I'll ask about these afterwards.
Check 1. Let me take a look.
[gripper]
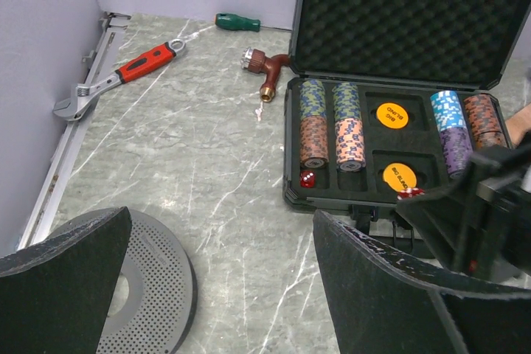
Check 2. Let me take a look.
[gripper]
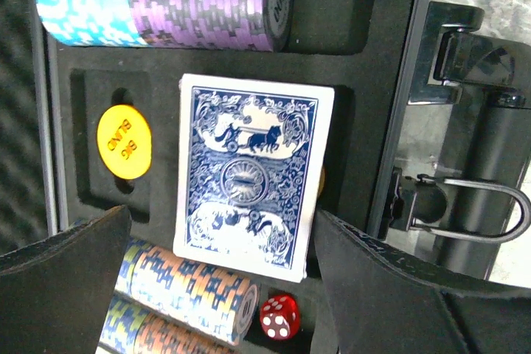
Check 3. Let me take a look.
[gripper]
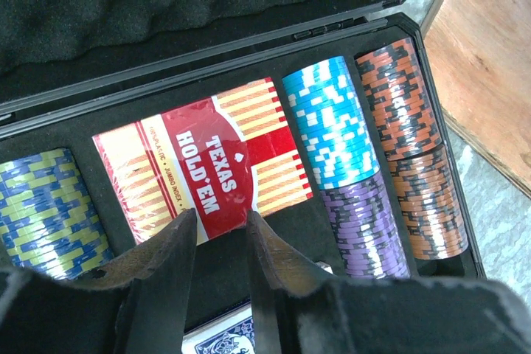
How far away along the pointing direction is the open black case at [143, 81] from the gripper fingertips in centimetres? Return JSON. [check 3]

{"value_cm": 5.4}

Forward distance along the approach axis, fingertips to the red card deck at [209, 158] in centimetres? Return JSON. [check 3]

{"value_cm": 2.6}

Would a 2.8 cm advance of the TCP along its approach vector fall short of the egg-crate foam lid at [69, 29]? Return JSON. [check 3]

{"value": true}

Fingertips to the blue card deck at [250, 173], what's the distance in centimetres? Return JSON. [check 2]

{"value_cm": 2.5}

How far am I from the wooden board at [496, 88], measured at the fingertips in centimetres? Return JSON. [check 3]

{"value_cm": 29.5}

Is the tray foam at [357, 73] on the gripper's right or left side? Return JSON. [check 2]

{"value": "right"}

